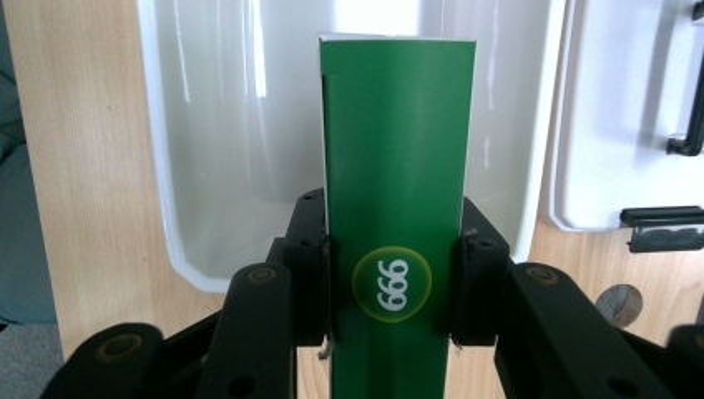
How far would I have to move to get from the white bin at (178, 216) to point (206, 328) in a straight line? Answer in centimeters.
Around 11.4 centimeters, point to point.

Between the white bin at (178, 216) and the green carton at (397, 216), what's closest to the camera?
The green carton, it seems.

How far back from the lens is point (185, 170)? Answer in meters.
Point (185, 170) sits about 0.179 meters away.

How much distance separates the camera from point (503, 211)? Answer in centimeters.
19.4 centimeters.

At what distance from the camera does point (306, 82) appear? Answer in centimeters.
It's about 27.5 centimeters away.

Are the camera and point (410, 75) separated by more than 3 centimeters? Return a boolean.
True

